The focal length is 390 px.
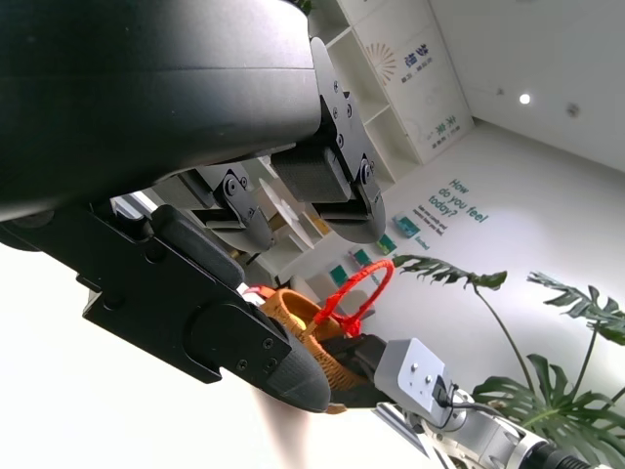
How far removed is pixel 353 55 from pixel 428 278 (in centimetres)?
208.7

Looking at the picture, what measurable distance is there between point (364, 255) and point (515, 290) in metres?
1.288

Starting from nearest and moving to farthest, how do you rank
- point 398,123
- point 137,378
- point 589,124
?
point 137,378 < point 589,124 < point 398,123

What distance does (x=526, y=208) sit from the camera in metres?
3.019

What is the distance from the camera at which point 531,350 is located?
2.383 meters

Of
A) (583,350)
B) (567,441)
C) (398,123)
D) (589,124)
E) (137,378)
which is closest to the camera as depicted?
(137,378)

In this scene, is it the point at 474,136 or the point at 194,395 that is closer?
the point at 194,395

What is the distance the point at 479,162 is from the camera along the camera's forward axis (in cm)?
357.0

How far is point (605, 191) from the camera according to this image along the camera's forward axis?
277.9 centimetres

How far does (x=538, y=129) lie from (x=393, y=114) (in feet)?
4.159

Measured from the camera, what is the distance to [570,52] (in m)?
2.508

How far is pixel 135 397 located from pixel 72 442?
0.070m

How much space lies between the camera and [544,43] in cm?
263.5

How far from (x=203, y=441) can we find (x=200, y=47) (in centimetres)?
35.7

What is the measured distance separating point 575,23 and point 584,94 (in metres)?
0.489

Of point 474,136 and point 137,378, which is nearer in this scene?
point 137,378

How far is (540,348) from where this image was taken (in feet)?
7.763

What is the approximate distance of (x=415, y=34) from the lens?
345.2cm

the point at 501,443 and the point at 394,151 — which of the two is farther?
the point at 394,151

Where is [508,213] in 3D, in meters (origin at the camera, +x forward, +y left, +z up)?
(3.078, -1.522, 0.168)

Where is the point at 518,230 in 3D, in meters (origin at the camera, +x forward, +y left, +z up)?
(2.945, -1.532, 0.033)

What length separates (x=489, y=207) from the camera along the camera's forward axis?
10.517 feet

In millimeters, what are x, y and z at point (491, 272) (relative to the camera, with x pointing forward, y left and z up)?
(2842, -1281, -278)
